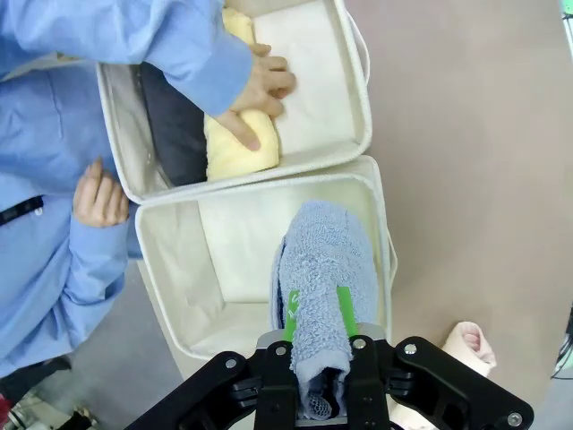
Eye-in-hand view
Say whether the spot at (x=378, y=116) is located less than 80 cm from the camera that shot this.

Yes

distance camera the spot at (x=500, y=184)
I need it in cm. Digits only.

37.0

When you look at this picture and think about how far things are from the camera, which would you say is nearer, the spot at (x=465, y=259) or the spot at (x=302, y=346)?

spot at (x=302, y=346)

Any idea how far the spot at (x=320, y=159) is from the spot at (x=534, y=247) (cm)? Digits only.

35.8

